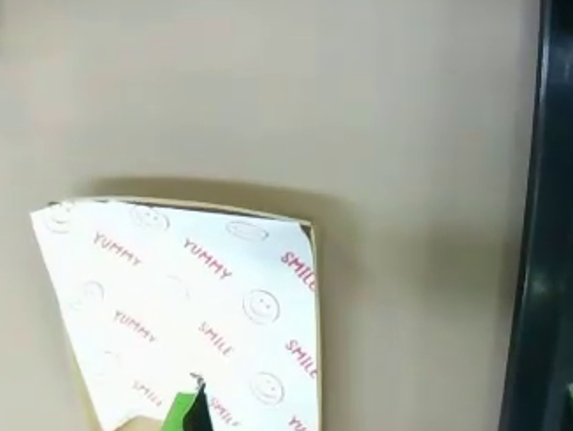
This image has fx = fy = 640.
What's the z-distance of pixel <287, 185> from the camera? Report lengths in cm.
27 cm
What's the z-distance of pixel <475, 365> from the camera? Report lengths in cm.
26 cm
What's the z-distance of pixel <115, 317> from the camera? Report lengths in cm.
31 cm
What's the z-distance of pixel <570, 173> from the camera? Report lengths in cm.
21 cm
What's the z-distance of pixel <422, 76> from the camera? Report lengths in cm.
24 cm
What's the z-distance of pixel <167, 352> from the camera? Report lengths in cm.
32 cm
